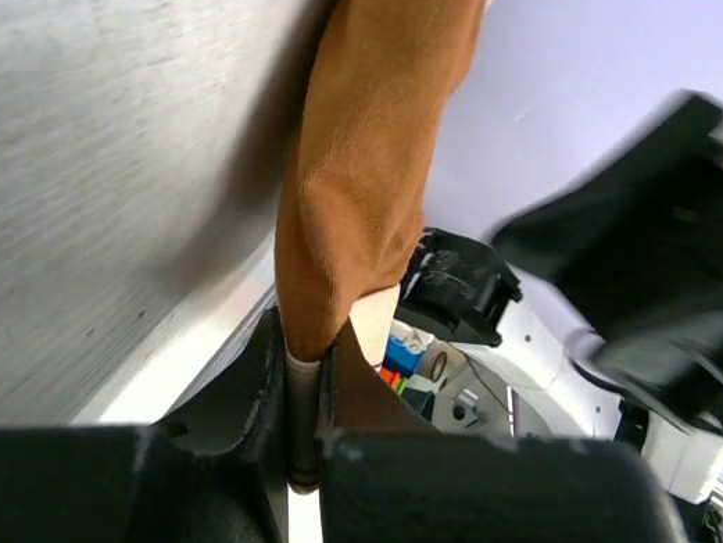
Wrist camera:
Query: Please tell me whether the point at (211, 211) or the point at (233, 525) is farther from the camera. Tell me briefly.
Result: The point at (211, 211), I'd say.
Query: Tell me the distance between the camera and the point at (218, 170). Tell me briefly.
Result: Estimated at 10.8 cm.
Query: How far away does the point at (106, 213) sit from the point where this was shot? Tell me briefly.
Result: 7.5 cm from the camera.
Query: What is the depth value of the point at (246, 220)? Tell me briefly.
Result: Approximately 15.2 cm.
